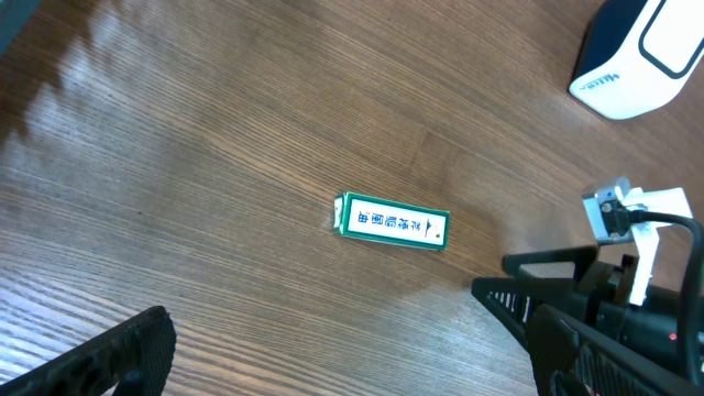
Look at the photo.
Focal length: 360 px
[request] Where does the white printed label at pixel column 382, row 220 sit laterally compared with the fingertips?
[reply] Right: 2.2 cm
[request] If the hand keeps moving straight where it points, how far until the fingertips are level with the white printed label at pixel column 382, row 220?
[reply] Around 17.0 cm
